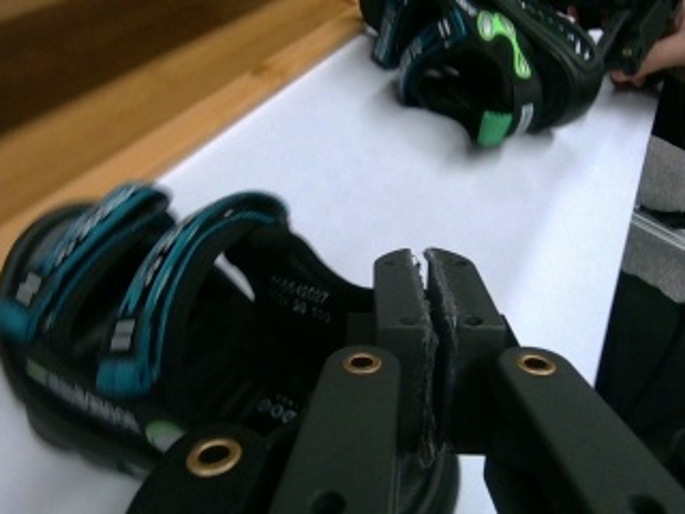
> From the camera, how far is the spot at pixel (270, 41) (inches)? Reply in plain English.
The camera sees the spot at pixel (270, 41) at a depth of 13.6 inches.
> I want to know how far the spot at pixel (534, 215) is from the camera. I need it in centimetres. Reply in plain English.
The estimated depth of the spot at pixel (534, 215) from the camera is 28.4 centimetres.
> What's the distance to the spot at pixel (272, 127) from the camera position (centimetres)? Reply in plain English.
The distance from the camera to the spot at pixel (272, 127) is 29.5 centimetres.
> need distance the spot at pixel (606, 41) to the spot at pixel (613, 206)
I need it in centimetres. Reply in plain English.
As the crow flies, the spot at pixel (606, 41) to the spot at pixel (613, 206) is 12.9 centimetres.
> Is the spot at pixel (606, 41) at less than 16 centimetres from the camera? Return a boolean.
false
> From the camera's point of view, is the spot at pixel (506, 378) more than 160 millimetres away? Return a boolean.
false
